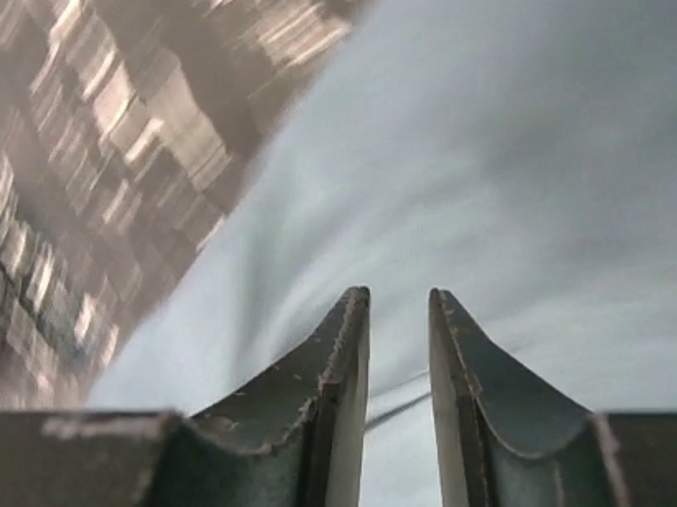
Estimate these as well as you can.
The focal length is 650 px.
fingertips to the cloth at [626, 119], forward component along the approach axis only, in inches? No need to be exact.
2 inches.

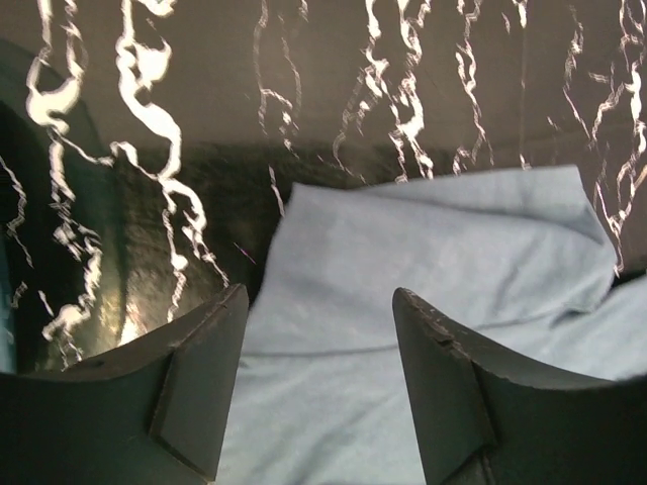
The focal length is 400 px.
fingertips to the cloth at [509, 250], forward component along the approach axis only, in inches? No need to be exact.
3 inches.

